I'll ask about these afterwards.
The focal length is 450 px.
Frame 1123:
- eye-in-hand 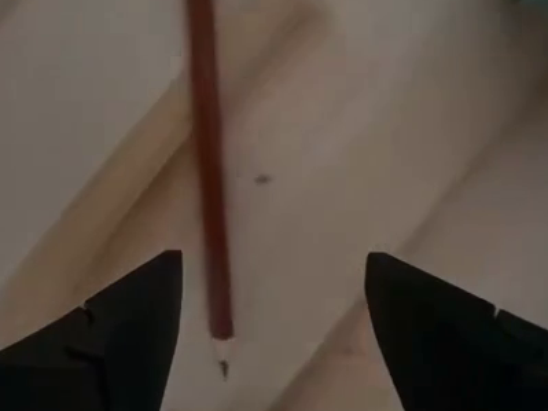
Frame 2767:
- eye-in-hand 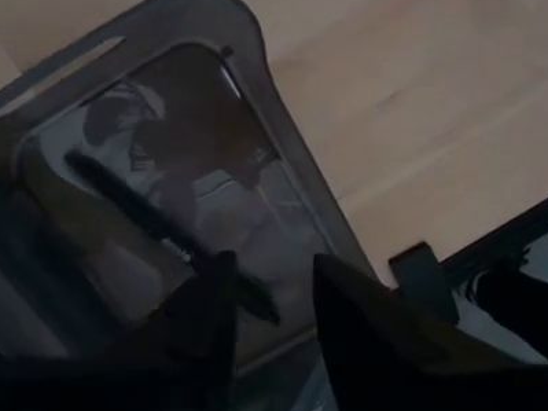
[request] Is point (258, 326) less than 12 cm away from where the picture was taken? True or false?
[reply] false
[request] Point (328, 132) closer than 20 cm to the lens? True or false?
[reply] false
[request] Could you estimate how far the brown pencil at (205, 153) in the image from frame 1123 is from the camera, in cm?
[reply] 13.0 cm
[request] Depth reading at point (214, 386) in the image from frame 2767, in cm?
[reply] 7.1 cm
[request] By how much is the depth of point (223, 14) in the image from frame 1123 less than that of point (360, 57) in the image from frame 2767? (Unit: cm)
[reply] 11.4 cm
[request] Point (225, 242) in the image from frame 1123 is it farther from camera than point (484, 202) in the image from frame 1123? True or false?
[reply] false
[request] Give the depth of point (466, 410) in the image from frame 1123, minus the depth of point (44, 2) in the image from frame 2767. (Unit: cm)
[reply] -13.0 cm
